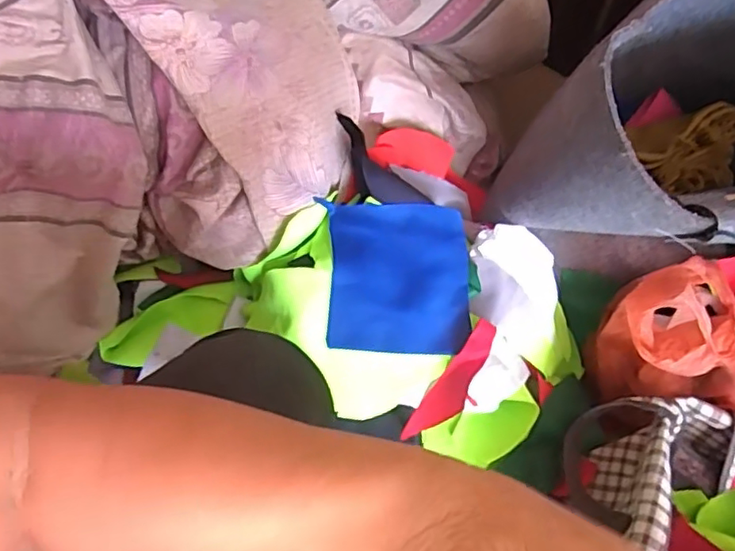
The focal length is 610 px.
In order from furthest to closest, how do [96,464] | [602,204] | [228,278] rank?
[228,278]
[602,204]
[96,464]

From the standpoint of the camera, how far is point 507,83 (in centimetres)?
80.0

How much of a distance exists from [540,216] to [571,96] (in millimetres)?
125

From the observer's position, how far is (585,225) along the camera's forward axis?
56.2 cm

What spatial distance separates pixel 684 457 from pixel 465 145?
42.5 centimetres

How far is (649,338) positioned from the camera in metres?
0.605

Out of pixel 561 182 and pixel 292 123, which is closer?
pixel 561 182

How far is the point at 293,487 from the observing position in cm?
26.1

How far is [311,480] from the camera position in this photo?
0.260 metres

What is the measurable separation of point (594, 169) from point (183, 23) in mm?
366

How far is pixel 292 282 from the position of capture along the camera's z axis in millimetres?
613

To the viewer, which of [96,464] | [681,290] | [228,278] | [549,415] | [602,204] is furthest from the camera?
[549,415]

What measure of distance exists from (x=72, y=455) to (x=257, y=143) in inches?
15.04

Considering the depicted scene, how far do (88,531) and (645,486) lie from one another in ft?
1.511

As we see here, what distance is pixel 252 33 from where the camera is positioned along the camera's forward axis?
1.876ft

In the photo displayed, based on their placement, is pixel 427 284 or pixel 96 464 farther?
pixel 427 284

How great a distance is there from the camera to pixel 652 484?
53.3cm

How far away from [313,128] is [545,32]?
1.073 ft

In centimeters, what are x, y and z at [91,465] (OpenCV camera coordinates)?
(-11.7, 8.1, 26.3)

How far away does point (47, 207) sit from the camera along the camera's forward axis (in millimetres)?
526

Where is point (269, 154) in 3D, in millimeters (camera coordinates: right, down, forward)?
(-95, -117, 596)

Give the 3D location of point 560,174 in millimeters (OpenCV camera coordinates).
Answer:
(171, -89, 530)

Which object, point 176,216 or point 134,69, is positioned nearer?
point 134,69
